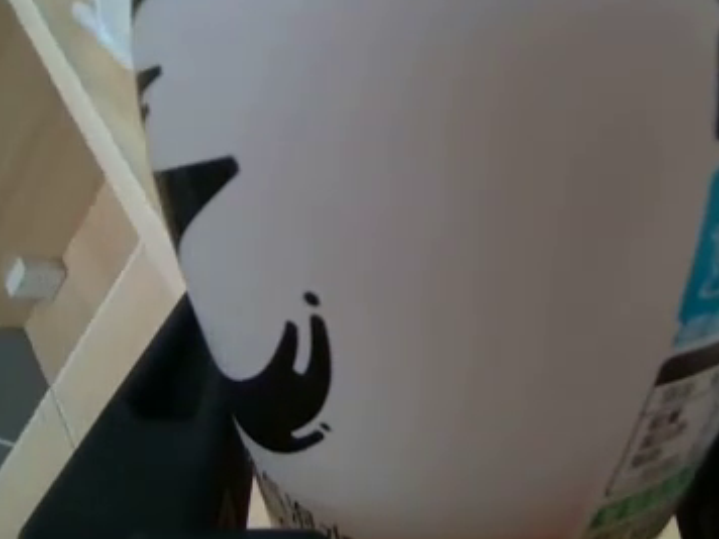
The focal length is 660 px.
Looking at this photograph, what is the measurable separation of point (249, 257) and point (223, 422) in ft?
0.103

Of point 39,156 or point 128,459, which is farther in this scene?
point 39,156

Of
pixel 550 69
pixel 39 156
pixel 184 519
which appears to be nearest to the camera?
pixel 550 69

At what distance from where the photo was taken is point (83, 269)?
4.464 ft

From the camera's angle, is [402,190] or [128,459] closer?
[402,190]

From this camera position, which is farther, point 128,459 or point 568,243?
point 128,459

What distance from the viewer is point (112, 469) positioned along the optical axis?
7.9cm

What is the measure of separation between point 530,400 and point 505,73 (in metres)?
0.030

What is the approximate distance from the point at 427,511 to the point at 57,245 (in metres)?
1.386

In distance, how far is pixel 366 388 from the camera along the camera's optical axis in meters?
0.065

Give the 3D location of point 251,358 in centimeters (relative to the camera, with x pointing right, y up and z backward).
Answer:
(-1.1, -0.9, -7.1)

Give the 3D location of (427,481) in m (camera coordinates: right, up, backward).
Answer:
(0.007, -0.022, -0.069)

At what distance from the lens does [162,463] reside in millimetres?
79

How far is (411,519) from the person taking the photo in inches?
2.85

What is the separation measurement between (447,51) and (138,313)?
341 mm

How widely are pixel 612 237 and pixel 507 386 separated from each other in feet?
0.056

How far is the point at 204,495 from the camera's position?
7.7cm

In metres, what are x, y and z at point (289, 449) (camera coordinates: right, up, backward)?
(-0.008, -0.020, -0.075)

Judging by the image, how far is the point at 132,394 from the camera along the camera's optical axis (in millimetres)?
89

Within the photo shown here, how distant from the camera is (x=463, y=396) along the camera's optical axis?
62 millimetres

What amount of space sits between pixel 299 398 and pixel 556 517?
30mm

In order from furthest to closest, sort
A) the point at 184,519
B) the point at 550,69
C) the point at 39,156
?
the point at 39,156 > the point at 184,519 > the point at 550,69

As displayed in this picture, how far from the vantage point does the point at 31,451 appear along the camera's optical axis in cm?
44.8
